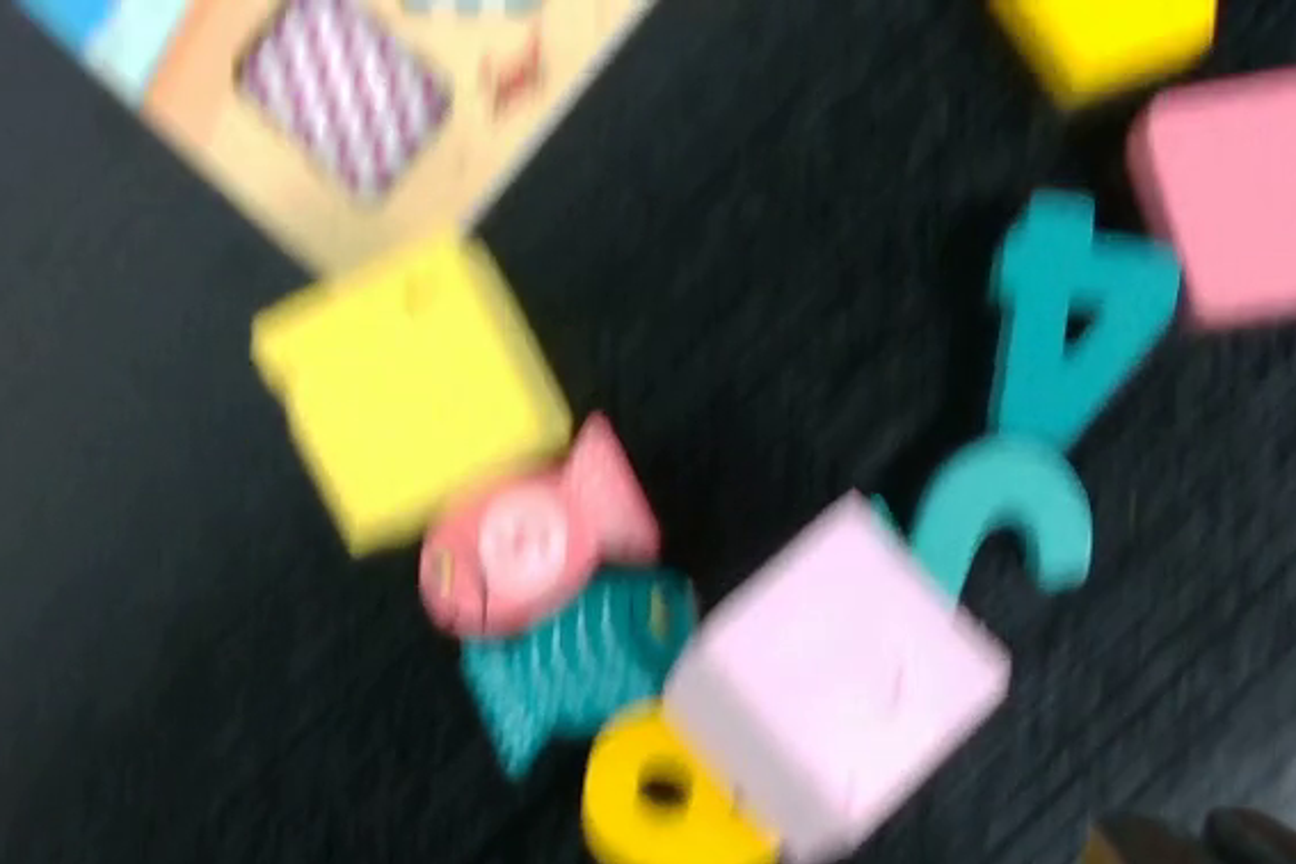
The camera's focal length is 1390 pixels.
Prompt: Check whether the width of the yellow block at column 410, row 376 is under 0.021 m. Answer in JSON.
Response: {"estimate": false}

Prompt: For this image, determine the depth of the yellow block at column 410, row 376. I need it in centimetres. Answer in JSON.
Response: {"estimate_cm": 22.7}

